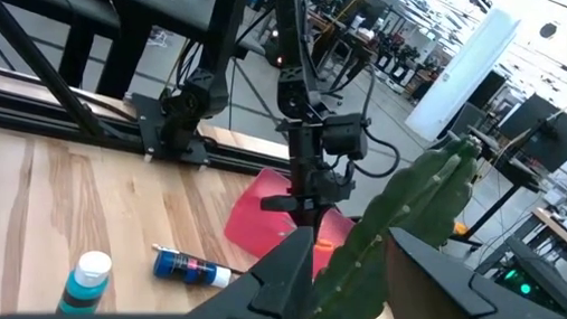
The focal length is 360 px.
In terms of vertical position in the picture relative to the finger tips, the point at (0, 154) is further up.
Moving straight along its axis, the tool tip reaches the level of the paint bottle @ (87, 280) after 186mm.
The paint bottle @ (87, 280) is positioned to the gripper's left.
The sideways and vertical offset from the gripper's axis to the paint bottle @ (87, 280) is 223mm to the left and 151mm down.
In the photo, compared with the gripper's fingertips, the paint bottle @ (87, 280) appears lower.
